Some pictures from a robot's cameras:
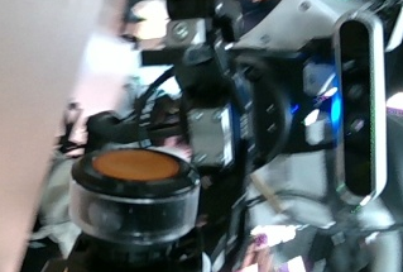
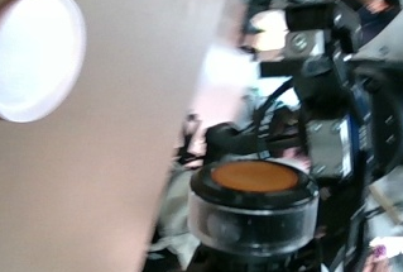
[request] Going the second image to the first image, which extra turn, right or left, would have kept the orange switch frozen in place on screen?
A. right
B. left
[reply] B
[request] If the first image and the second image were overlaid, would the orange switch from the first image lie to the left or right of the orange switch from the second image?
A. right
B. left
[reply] B
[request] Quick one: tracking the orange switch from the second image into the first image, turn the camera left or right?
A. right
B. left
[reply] B
